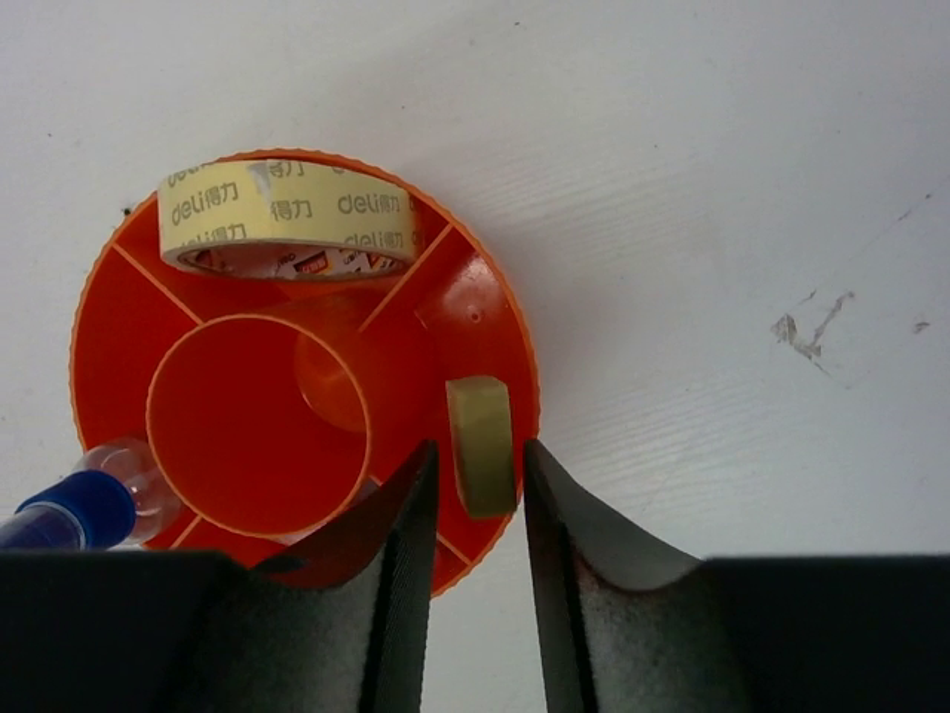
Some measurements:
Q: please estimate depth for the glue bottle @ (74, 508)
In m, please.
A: About 0.146 metres.
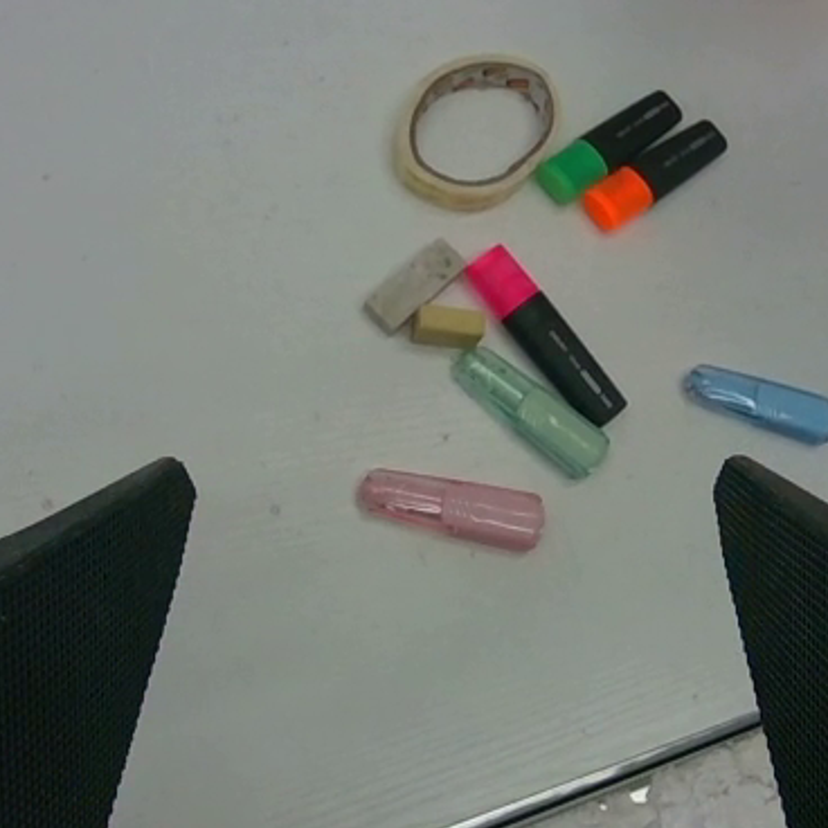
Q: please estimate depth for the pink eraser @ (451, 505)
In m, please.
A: About 0.398 metres.
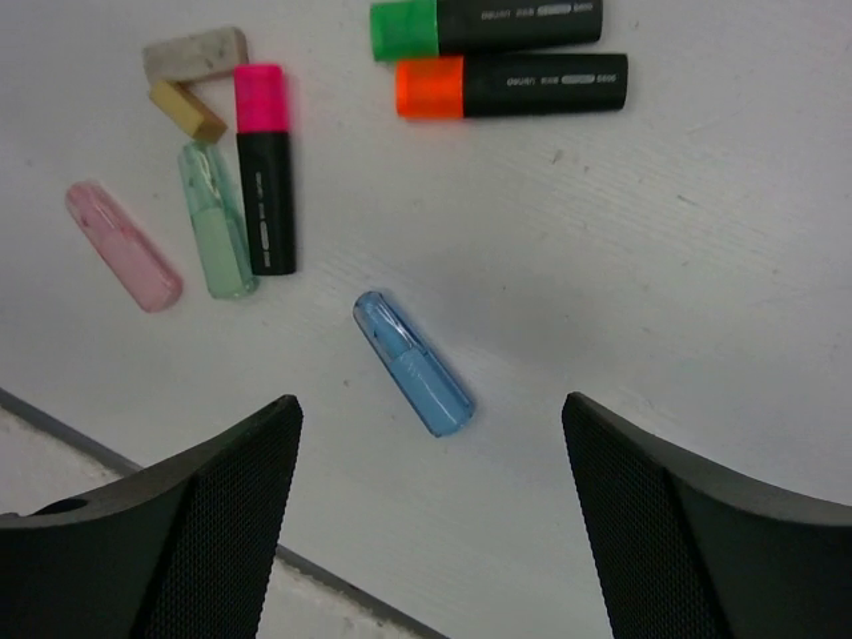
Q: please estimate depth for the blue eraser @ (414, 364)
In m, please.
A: About 0.266 metres.
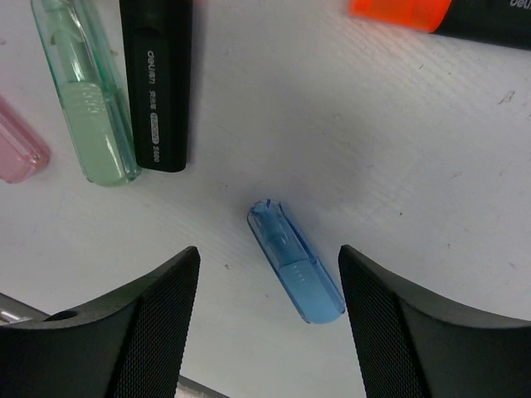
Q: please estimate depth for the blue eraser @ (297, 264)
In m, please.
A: About 0.171 metres.
